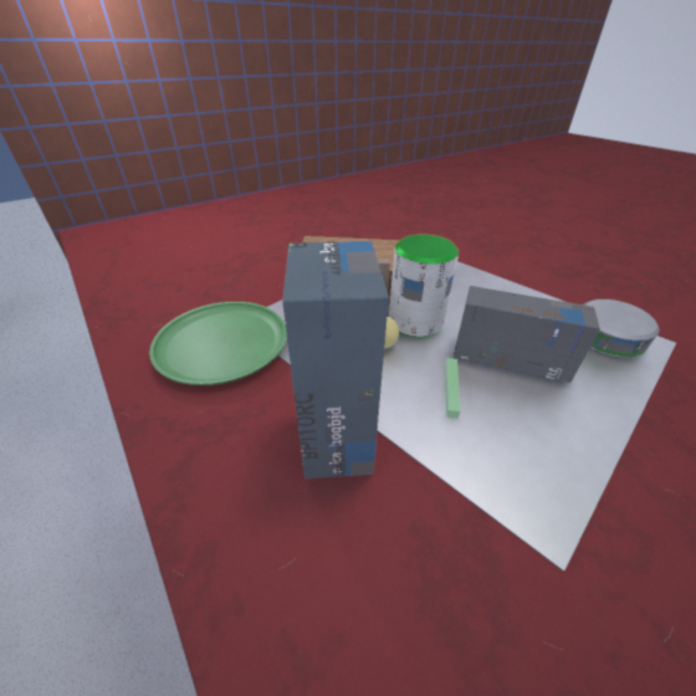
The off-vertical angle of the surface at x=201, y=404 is 90 degrees.
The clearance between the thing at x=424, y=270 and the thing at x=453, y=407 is 5.1 cm.
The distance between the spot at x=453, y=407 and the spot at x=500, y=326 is 10.6 cm.
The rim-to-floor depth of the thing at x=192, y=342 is 0.9 cm.
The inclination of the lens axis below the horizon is 40 degrees.
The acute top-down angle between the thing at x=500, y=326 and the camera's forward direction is 70 degrees.
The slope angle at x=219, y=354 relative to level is 0 degrees.
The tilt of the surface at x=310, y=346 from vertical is 0 degrees.
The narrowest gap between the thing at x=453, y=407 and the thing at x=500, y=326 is 1.5 cm.
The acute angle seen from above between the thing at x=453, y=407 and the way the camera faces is 10 degrees.
